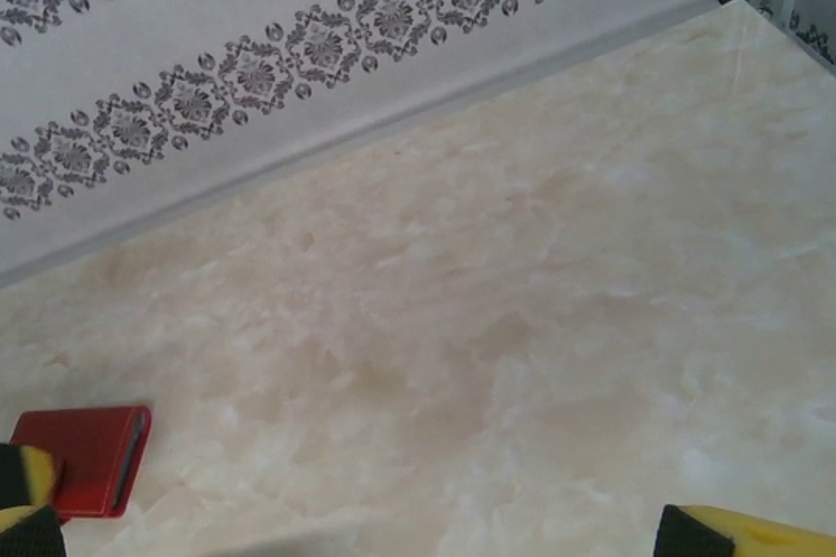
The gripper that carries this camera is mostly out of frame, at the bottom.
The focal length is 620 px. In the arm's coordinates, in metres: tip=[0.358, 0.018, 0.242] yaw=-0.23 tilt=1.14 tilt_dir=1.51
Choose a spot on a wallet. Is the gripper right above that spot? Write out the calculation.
Wallet: pixel (84, 461)
Spot straight below the gripper: below the picture
Gap right in the picture: about -0.266 m
Gap up in the picture: about 0.137 m
Picture right, in the arm's axes = (cos(yaw), sin(yaw)) = (cos(-0.23), sin(-0.23)) = (0.974, -0.228)
Picture up, in the arm's axes = (-sin(yaw), cos(yaw)) = (0.228, 0.974)
Move = gap right * picture right + gap up * picture up = -0.266 * (0.974, -0.228) + 0.137 * (0.228, 0.974) = (-0.228, 0.194) m
Target = tip + move = (0.358, 0.018) + (-0.228, 0.194) = (0.130, 0.212) m
Distance to move = sqrt((-0.228)^2 + 0.194^2) = 0.299 m
Lined up (within 0.02 m)? 0.299 >= 0.02, so no
